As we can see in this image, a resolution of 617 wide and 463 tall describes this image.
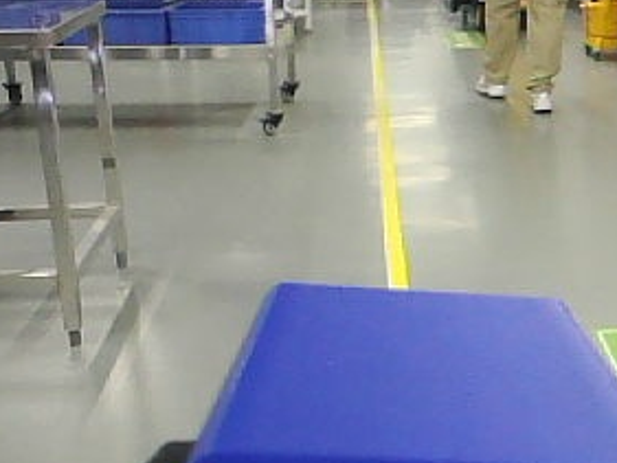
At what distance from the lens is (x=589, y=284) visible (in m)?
2.943

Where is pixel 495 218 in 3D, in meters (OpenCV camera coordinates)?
(0.614, -0.043, 3.535)

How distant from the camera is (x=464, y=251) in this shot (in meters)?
3.246

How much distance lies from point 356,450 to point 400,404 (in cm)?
1.1

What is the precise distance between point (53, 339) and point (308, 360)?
2747 millimetres

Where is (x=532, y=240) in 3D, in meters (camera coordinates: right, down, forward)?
(0.691, 0.028, 3.304)

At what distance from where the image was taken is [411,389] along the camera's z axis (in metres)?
0.108

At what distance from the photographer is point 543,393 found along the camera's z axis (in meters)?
0.106

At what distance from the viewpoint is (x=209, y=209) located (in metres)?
3.773

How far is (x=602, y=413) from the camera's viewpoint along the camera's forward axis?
102 mm

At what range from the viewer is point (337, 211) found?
3.687 m

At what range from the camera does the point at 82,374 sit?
2574 mm

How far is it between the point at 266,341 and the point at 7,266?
3.266m

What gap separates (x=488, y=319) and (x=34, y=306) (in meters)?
2.964

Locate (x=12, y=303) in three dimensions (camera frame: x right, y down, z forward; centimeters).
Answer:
(-78.3, 19.6, 302.1)

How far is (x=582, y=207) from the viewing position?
3.623m
